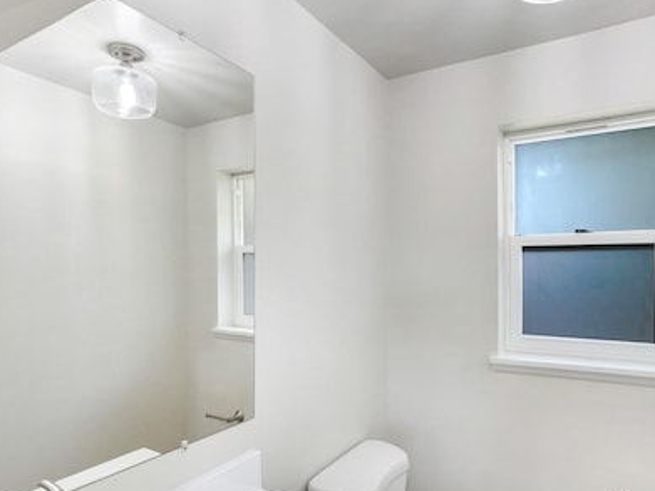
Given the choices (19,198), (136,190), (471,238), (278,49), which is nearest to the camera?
(19,198)

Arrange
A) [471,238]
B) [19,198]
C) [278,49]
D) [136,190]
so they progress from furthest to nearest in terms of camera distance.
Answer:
[471,238]
[278,49]
[136,190]
[19,198]

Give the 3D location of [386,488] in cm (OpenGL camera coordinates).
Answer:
(21, -88, -140)

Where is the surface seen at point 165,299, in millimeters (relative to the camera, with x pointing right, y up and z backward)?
(-408, -143, -1054)

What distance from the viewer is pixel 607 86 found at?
1.59 metres

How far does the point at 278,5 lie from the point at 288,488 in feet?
5.03

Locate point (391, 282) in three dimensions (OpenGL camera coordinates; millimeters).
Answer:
(301, -187, -1943)

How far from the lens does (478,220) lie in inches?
69.3

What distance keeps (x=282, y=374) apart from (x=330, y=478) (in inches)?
16.8

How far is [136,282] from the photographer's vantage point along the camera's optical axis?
39.2 inches

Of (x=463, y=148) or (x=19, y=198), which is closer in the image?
(x=19, y=198)

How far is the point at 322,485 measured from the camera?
51.6 inches

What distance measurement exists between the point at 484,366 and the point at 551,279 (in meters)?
0.45

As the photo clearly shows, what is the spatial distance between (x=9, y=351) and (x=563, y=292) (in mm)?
1807

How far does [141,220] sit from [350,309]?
897 millimetres

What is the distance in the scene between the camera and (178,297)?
1.08 m

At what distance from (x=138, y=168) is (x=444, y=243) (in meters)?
1.26

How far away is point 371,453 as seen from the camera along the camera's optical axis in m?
1.54

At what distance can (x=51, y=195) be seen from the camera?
0.86 m

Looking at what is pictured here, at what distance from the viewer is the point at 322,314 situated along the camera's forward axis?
4.91 ft

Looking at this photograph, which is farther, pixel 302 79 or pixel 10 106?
pixel 302 79

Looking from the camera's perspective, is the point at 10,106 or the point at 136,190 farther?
the point at 136,190

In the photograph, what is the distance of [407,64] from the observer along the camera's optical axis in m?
1.89
